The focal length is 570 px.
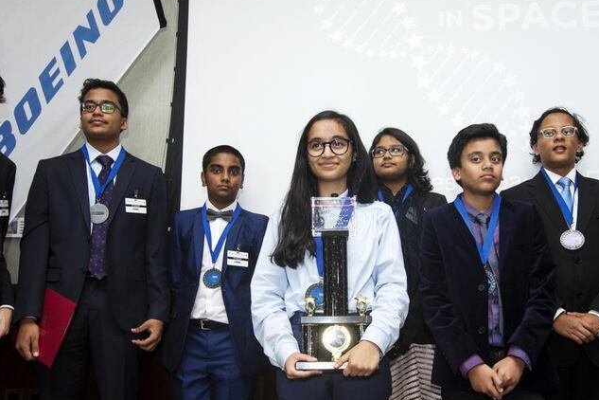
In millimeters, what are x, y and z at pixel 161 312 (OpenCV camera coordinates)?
(-573, 464, 2352)

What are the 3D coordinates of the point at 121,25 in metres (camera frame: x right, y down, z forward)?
(-1.05, -1.03, 3.31)

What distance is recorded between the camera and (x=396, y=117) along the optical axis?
3.19 m

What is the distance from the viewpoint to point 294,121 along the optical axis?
3226 mm

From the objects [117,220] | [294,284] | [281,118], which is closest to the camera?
[294,284]

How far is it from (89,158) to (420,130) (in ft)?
5.73

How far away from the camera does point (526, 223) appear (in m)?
1.96

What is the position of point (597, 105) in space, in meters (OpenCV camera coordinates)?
(1.59, -0.50, 3.14)

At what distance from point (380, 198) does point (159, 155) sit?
1.47 metres

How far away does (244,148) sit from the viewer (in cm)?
321

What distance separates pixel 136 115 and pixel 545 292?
7.99 feet

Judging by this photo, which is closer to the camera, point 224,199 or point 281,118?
point 224,199

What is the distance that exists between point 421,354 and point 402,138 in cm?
96

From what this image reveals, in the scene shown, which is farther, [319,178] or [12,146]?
[12,146]

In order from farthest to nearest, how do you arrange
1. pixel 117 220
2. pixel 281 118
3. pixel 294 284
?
1. pixel 281 118
2. pixel 117 220
3. pixel 294 284

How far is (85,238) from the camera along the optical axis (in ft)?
7.50

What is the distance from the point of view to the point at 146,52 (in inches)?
135

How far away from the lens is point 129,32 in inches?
130

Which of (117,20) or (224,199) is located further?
(117,20)

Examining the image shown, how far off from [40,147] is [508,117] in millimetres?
2652

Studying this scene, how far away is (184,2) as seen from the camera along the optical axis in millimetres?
3356

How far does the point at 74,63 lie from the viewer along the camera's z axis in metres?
3.33

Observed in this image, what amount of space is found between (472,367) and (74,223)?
160 centimetres
